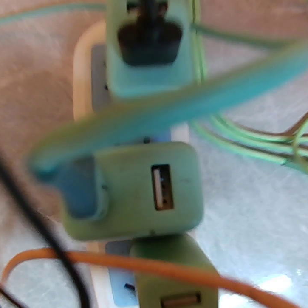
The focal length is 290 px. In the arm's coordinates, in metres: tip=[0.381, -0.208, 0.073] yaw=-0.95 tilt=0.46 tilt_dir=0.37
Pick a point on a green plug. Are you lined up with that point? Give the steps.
Green plug: at (177, 288)
Spot straight below the gripper: (157, 307)
Gap right in the picture: about 0.004 m
Gap up in the picture: about 0.013 m
Picture right, in the arm's axes = (cos(yaw), sin(yaw)) = (cos(-0.95), sin(-0.95)) = (0.582, -0.813)
Picture up, in the arm's axes = (-sin(yaw), cos(yaw)) = (0.813, 0.582)
Move = gap right * picture right + gap up * picture up = 0.004 * (0.582, -0.813) + 0.013 * (0.813, 0.582) = (0.013, 0.004) m
Goal = tip + move = (0.381, -0.208) + (0.013, 0.004) = (0.394, -0.204) m
Distance to move = sqrt(0.013^2 + 0.004^2) = 0.014 m
Lined up (within 0.02 m)? 0.014 < 0.02, so yes
